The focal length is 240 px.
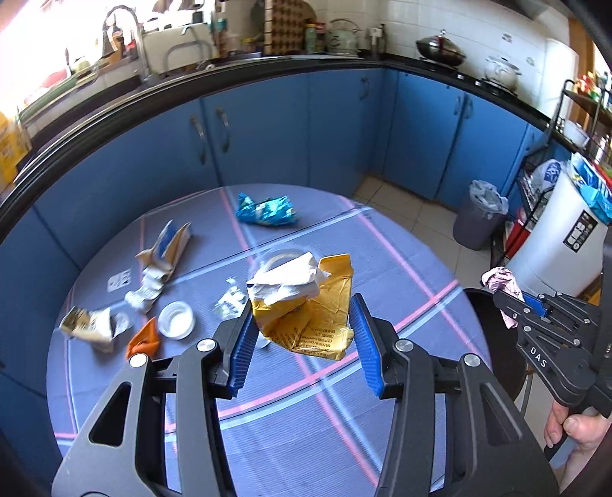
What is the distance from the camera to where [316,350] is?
10.4cm

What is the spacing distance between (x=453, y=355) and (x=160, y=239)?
37.1 cm

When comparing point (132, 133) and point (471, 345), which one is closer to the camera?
point (471, 345)

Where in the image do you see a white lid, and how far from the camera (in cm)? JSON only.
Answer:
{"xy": [176, 319], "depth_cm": 22.0}

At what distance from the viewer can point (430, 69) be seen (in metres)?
0.983

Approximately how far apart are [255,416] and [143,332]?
14.5 centimetres

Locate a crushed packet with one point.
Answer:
(92, 325)

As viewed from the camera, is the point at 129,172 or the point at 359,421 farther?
the point at 129,172

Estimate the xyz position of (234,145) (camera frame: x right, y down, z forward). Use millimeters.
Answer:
(-168, -238, 504)

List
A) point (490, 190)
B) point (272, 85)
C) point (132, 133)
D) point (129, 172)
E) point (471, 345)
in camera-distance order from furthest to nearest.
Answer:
point (490, 190) → point (272, 85) → point (129, 172) → point (132, 133) → point (471, 345)

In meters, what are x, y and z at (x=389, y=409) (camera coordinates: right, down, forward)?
(0.076, 0.147, 0.165)

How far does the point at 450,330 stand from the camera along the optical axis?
0.211 metres

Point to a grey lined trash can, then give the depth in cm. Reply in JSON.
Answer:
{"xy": [478, 218], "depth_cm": 94.0}

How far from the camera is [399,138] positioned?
1.199m

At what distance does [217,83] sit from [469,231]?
49.85 inches

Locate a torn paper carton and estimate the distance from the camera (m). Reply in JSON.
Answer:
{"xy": [165, 252], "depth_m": 0.251}

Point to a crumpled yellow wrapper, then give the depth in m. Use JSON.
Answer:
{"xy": [310, 317], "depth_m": 0.111}

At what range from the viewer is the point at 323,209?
337 mm

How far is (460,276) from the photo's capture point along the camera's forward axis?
972 mm

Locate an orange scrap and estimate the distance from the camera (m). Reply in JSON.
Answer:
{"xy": [144, 338], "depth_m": 0.194}

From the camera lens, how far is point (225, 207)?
1.129 ft

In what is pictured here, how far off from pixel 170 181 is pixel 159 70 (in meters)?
0.558

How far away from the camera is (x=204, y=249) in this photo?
0.946ft
